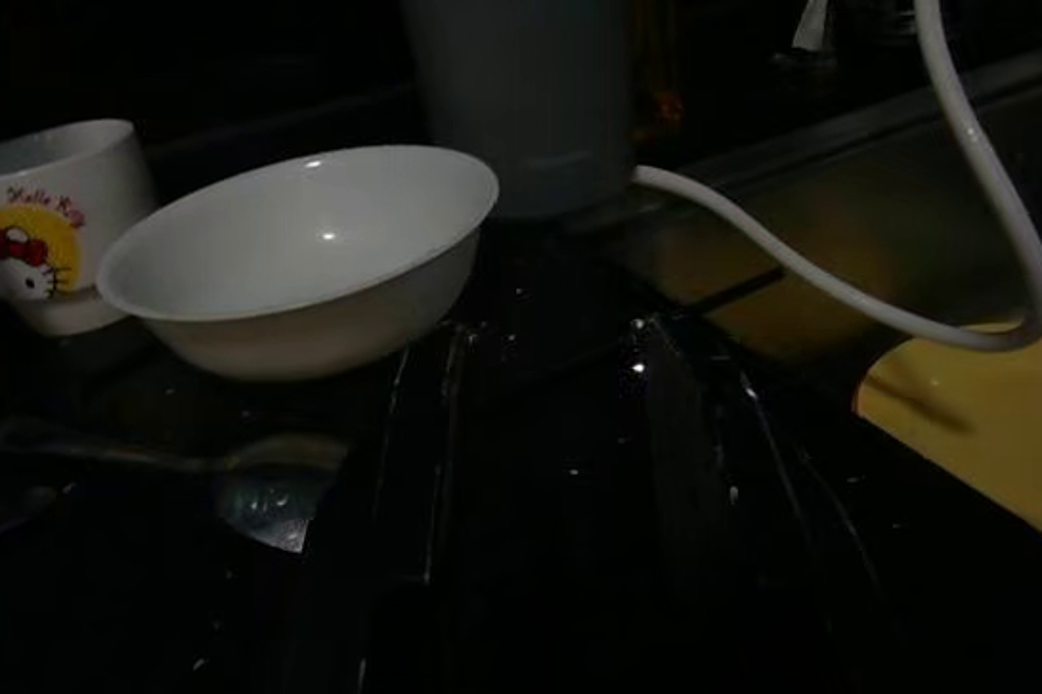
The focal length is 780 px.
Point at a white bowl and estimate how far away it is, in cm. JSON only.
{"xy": [301, 268], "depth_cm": 34.5}
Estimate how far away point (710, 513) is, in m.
0.075
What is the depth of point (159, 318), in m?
0.248
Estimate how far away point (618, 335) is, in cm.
29.1
